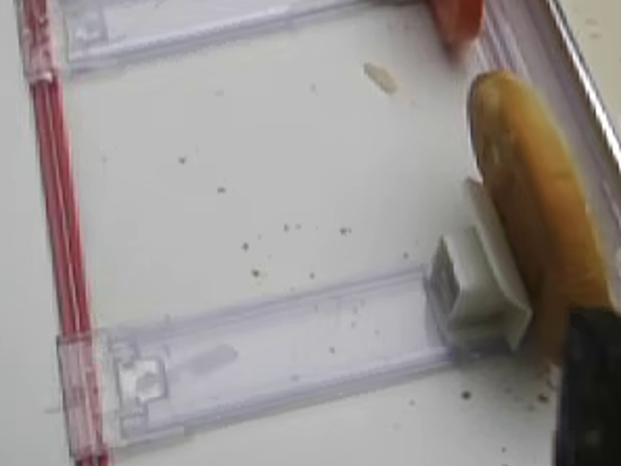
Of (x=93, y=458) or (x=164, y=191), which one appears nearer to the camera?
(x=93, y=458)

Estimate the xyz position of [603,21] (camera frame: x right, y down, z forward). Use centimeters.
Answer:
(10.7, -7.7, 37.6)

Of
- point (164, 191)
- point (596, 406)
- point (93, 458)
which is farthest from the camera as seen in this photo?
point (164, 191)

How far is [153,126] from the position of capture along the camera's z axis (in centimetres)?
36.8

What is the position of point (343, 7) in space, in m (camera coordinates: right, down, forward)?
(0.013, -0.086, 0.385)

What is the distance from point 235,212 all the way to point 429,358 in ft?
0.268

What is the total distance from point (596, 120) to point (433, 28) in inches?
2.84

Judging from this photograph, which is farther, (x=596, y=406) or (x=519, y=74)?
(x=519, y=74)

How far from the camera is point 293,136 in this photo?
36.4cm

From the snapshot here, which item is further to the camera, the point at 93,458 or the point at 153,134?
the point at 153,134

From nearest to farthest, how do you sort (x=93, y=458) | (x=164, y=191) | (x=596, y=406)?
1. (x=596, y=406)
2. (x=93, y=458)
3. (x=164, y=191)

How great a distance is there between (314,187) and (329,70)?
1.89 inches

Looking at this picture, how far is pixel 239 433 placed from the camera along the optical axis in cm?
32.5

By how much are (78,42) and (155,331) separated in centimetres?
12.0

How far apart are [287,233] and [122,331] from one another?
0.064 meters

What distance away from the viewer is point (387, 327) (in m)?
0.337

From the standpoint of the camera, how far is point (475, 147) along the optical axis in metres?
0.311

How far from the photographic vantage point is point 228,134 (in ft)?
1.199

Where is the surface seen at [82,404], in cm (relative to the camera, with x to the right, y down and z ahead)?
(-7.3, 5.4, 32.9)

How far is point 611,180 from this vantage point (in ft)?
1.123

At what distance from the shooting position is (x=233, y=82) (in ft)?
1.226

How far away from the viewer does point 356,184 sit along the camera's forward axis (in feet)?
1.170

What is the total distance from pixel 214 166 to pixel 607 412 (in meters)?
0.273
